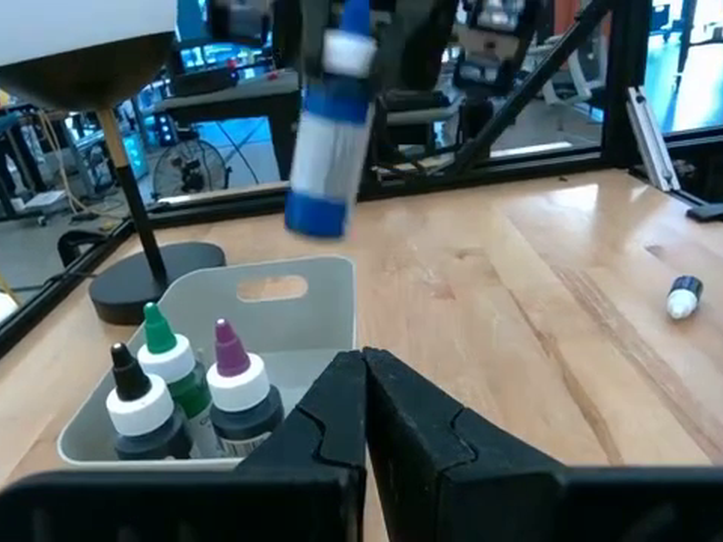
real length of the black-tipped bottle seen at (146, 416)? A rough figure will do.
It comes to about 55 mm.

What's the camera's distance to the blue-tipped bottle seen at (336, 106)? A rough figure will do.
220 mm or so.

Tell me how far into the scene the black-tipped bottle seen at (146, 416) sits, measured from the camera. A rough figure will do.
217 mm from the camera.

